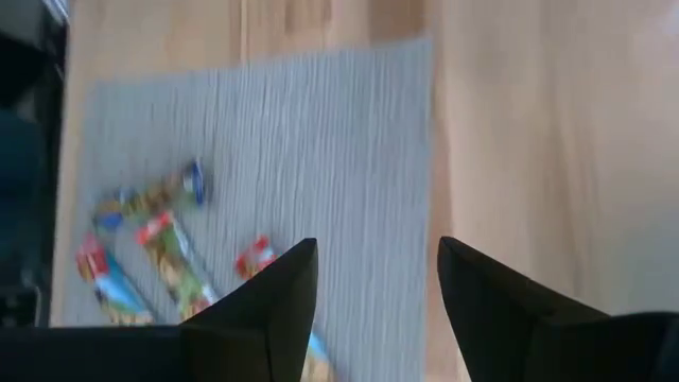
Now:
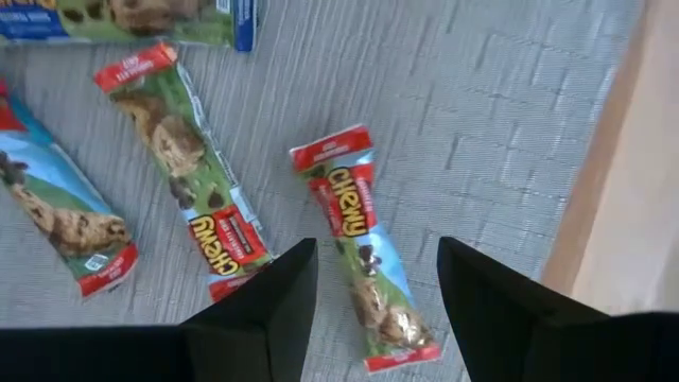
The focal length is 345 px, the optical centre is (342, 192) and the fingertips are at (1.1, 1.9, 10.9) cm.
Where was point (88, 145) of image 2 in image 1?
[141, 275]
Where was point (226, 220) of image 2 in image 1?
[198, 307]
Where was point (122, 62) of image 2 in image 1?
[147, 225]
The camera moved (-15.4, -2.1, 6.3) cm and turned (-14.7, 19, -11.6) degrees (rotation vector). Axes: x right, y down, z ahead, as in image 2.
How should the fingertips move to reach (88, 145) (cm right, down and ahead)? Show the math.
In image 1: (141, 275)
Lens distortion: small
Without the rotation = (141, 275) rotated by (14.7, -19, 11.6) degrees = (-60, 128)
Parallax in x = -60 - 88 = -148 px
Pixels from centre = -60 - 342 = -402 px
Depth = (focal length * move right - pixels from centre * move ahead) / parallax = (345 * (-15.4) - (-402) * 6.3) / (-148) = (-5313 - (-2532.6)) / (-148) = -2780.4 / (-148) = 18.8 cm
Right of the camera ≈ -14.0 cm
Down from the camera ≈ -2.6 cm
Offset = (right, down, depth) - fingertips = (-14.0, -2.6, 18.8) - (1.1, 1.9, 10.9) = (-15.1, -4.5, 7.9) cm
Would the fingertips close on that exact spot? no
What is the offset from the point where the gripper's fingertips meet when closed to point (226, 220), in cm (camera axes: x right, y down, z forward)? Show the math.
In image 1: (198, 307)
Lens distortion: small
Without the rotation = (198, 307) rotated by (14.7, -19, 11.6) degrees = (30, 180)
Parallax in x = 30 - 226 = -196 px
Pixels from centre = 30 - 342 = -312 px
Depth = (focal length * move right - pixels from centre * move ahead) / parallax = (345 * (-15.4) - (-312) * 6.3) / (-196) = (-5313 - (-1965.6)) / (-196) = -3347.4 / (-196) = 17.1 cm
Right of the camera = (x - centre x) * depth / focal length = (226 - 342) * 17.1 / 345 = -5.7 cm
Down from the camera = (y - centre y) * depth / focal length = (220 - 192) * 17.1 / 345 = 1.4 cm
Offset = (right, down, depth) - fingertips = (-5.7, 1.4, 17.1) - (1.1, 1.9, 10.9) = (-6.8, -0.5, 6.2) cm
Would the fingertips close on that exact spot? no
